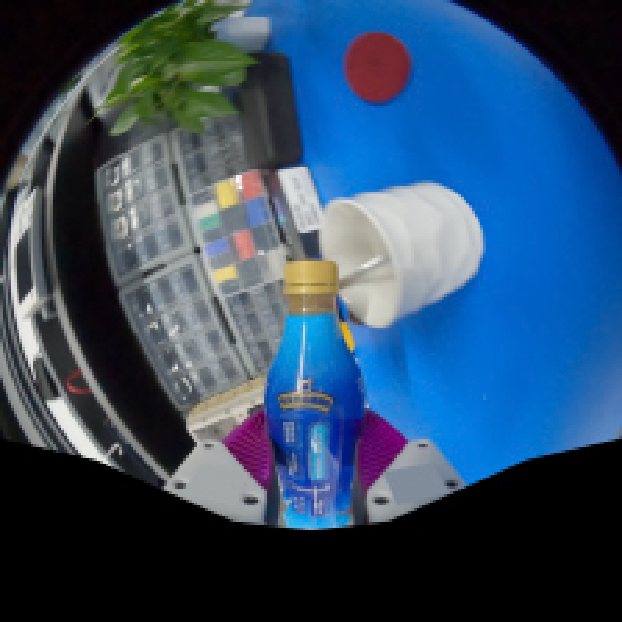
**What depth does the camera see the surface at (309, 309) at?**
10.6 centimeters

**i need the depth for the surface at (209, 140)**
35.9 centimeters

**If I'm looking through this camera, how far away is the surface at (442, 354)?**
22.6 centimeters

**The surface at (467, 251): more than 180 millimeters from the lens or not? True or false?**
False

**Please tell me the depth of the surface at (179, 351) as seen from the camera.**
41.5 centimeters

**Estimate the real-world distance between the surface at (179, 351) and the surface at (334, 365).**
41.6 centimeters

